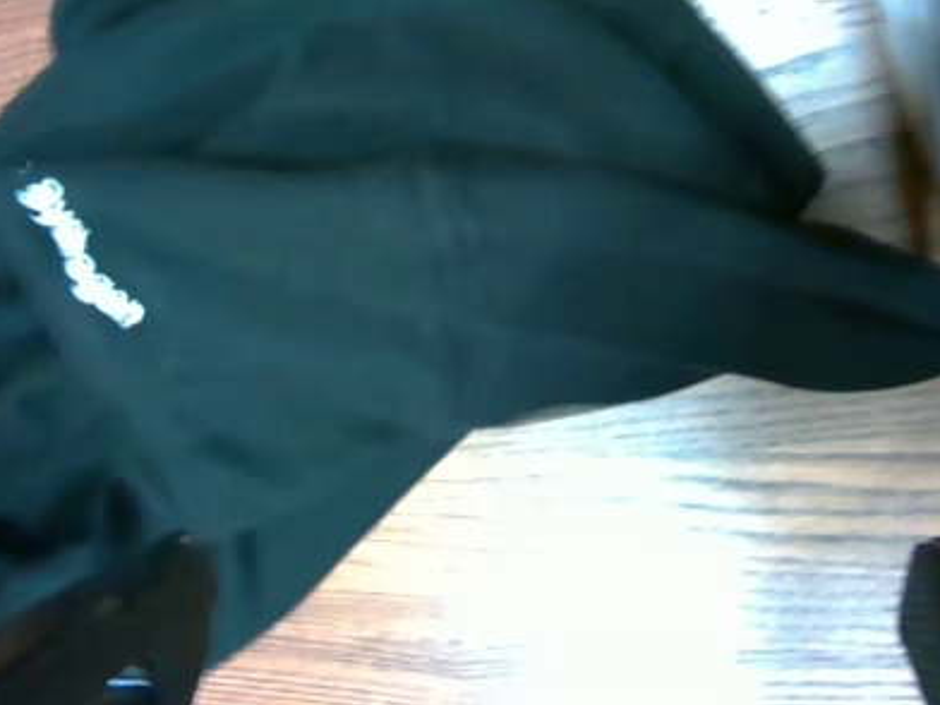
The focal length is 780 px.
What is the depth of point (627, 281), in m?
0.228
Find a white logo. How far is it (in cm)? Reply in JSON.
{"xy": [39, 197], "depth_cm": 23.9}
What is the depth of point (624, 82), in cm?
23.0
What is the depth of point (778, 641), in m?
0.262
